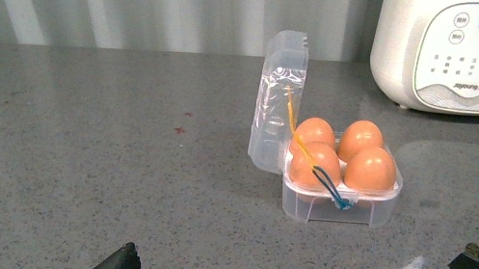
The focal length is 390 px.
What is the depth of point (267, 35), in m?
0.731
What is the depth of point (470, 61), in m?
0.469
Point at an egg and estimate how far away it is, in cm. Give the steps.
Location: (370, 170)
Edge pixels: (346, 169), (395, 169)
Span in the image = 395 - 346 = 49 px
Actual span ≈ 3.9 cm
Distance from the camera = focal length * actual span / span in the image = 390 * 3.9 / 49 = 31.0 cm
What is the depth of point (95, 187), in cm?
35.7
